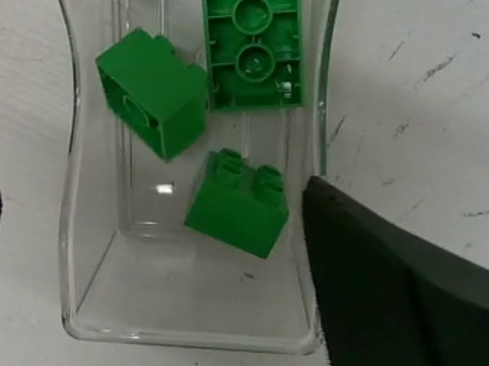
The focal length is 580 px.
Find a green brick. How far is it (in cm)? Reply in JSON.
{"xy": [154, 91], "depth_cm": 18.3}
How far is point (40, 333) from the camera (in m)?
0.260
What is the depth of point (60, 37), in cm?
22.1
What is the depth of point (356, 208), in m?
0.119
